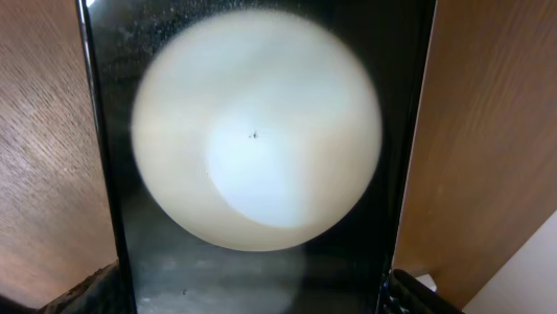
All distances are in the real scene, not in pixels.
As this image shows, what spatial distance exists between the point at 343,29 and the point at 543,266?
74.9 centimetres

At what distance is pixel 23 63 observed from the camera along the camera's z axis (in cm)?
17.7

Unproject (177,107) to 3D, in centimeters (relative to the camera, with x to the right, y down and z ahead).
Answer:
(-2.2, -1.1, 7.3)

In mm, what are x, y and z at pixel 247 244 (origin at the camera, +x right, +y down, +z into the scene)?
(-8, 22, 85)

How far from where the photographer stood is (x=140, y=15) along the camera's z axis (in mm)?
67

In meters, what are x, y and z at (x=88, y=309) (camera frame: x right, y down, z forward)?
(-0.040, 0.032, 0.068)

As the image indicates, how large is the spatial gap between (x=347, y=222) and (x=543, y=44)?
29.3 centimetres

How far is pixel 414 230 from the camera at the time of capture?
1.539 feet

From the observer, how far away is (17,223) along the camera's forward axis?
0.840 ft

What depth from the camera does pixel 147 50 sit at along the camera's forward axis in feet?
0.228

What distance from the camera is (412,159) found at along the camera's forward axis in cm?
34.5

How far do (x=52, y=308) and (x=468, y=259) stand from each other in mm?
700

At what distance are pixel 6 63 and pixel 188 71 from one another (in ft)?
0.548

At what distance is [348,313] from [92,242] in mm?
280

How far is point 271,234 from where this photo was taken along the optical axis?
8.4 centimetres

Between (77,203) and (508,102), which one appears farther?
(508,102)

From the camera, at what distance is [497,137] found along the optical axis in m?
0.359

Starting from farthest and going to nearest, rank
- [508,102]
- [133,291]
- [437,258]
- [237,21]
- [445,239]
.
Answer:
1. [437,258]
2. [445,239]
3. [508,102]
4. [133,291]
5. [237,21]

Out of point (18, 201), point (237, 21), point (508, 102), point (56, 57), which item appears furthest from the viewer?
point (508, 102)

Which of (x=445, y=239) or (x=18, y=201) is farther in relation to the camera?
(x=445, y=239)

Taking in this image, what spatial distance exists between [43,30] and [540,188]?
587mm

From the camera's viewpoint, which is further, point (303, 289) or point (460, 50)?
point (460, 50)

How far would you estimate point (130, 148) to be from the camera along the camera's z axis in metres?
0.076
